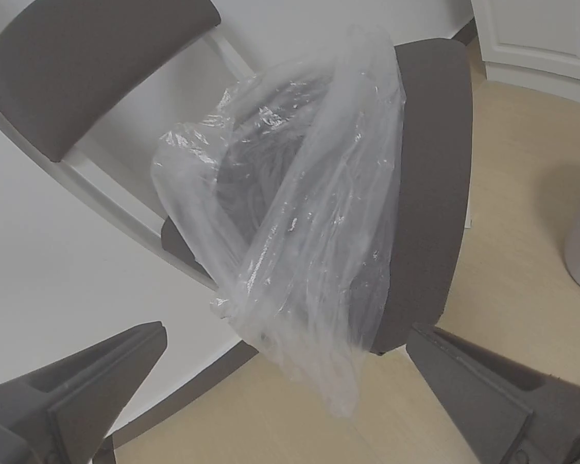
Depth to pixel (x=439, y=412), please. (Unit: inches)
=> Estimated at 16.2 in.
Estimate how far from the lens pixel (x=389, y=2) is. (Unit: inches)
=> Close to 24.6 in.
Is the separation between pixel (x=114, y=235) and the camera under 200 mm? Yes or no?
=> No
